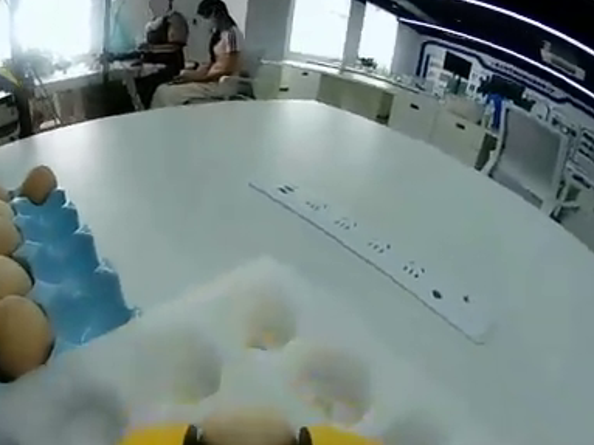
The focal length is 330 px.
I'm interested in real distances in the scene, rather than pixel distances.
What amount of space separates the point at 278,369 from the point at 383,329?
0.349ft

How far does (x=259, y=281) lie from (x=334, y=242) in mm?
127

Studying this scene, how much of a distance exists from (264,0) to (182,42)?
7.161 ft

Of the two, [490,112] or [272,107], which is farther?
[490,112]

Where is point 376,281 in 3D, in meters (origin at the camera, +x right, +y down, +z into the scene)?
(0.067, 0.047, 0.265)

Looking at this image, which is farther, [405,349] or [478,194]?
[478,194]

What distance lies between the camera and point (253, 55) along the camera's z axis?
202.6 centimetres

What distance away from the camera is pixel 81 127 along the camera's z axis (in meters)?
0.53

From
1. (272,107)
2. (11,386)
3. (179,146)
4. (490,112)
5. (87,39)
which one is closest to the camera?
(11,386)

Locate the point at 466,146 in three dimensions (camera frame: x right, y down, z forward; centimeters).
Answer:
(122.6, -58.3, 209.8)

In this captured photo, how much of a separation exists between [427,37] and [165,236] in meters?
8.24

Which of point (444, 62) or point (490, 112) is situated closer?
point (490, 112)

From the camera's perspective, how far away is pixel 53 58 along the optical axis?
81.80 inches

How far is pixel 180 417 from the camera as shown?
0.11 metres

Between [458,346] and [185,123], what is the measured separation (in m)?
0.57

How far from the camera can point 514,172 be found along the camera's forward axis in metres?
1.47

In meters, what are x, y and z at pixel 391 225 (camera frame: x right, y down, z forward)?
(0.106, 0.001, 0.357)

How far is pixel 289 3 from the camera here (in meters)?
3.90

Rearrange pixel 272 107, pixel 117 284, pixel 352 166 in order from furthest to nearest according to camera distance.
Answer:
1. pixel 272 107
2. pixel 352 166
3. pixel 117 284

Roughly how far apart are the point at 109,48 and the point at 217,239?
1.71m

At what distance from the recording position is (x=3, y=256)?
0.14m

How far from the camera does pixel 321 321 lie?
0.17 metres

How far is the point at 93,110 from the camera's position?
1965 mm
